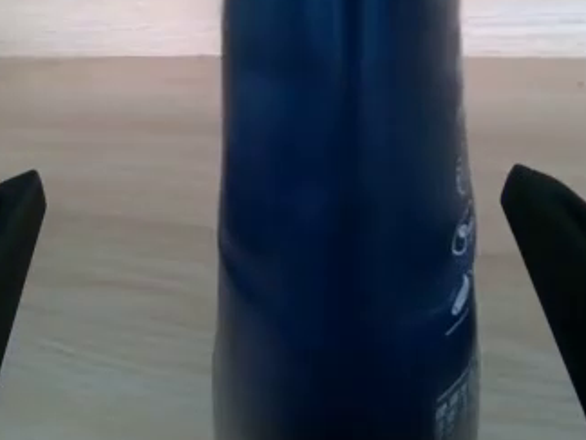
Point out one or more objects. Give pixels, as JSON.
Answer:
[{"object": "tube", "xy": [346, 196]}]

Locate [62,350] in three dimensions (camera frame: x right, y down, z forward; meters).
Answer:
(-0.098, 0.055, 0.245)

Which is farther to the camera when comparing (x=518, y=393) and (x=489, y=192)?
(x=489, y=192)

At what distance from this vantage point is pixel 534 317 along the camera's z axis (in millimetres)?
242

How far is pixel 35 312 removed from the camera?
0.872 ft

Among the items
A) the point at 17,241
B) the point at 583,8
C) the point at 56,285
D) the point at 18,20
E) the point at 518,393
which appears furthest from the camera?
the point at 18,20

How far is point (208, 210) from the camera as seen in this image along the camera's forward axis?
1.046 feet

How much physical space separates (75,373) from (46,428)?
25mm

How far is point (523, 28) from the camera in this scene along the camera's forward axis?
0.408 m

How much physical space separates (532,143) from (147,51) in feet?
1.068

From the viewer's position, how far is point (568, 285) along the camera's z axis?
0.102 metres

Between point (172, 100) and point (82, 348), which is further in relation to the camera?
point (172, 100)

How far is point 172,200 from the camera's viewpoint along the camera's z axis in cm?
33.0

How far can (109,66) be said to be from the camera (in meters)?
0.504

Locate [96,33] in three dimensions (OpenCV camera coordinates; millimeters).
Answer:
(-173, -165, 511)

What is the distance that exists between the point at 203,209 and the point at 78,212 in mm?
73

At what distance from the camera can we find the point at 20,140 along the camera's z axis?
0.409 meters

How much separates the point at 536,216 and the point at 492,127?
263 mm
